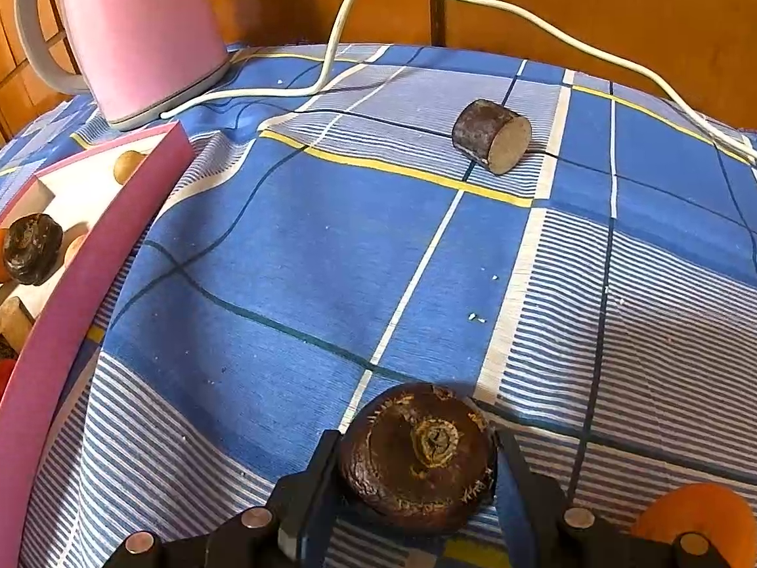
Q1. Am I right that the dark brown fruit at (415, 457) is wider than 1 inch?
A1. Yep

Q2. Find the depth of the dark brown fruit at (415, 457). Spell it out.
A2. Four inches

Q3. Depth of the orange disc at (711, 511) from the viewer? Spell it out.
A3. Three inches

